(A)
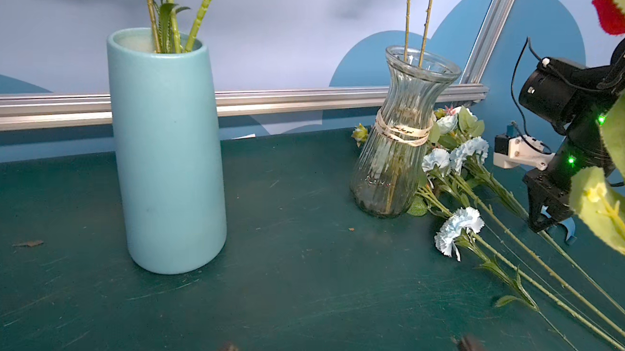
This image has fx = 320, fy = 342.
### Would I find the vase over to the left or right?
Left.

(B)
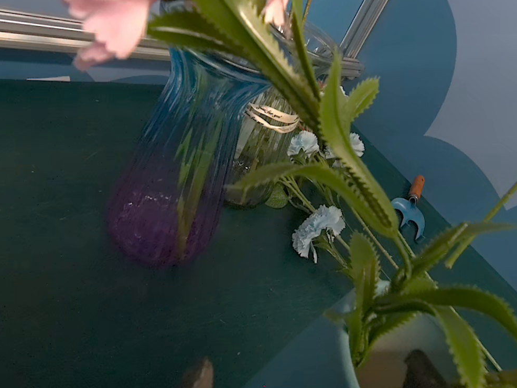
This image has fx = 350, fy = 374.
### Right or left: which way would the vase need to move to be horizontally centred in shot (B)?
Right.

